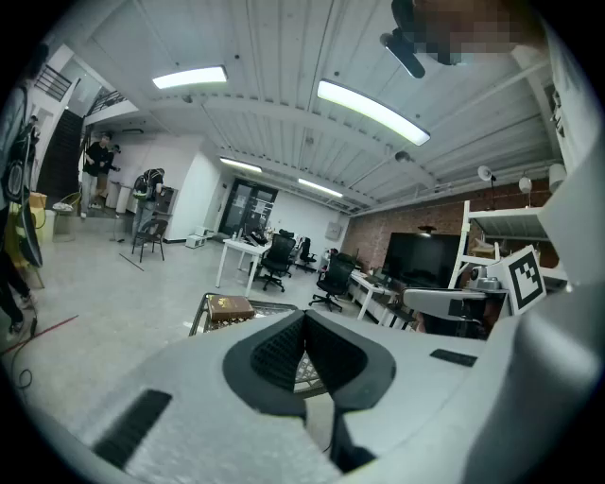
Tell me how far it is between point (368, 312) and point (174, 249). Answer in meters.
Approximately 4.44 metres
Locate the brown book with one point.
(229, 307)
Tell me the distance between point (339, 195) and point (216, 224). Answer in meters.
Approximately 4.41 metres
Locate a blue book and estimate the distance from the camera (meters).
This image doesn't seem to have a blue book in it.
